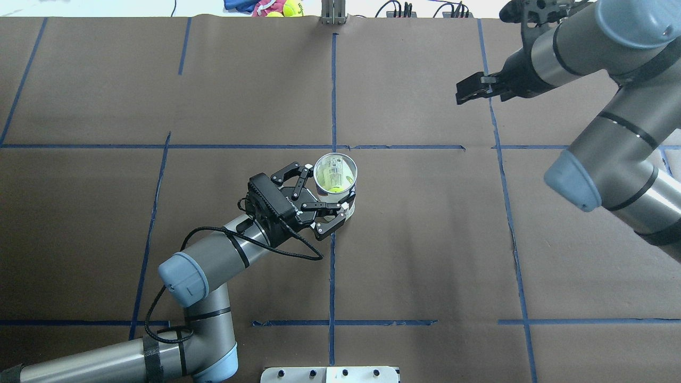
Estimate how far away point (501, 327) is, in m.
0.756
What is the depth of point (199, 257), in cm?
52.8
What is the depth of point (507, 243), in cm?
81.8
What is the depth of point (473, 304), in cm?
76.9
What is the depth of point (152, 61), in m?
0.979
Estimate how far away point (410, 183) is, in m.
0.863
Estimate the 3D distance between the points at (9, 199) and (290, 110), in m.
0.662
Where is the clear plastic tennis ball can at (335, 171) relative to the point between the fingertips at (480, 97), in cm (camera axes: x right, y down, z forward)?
-26.9, 13.4, 2.6
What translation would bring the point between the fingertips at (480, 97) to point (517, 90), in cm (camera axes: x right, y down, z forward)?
0.5, 2.2, -13.3
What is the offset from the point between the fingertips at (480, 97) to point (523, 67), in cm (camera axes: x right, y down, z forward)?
-0.2, -0.1, -16.5
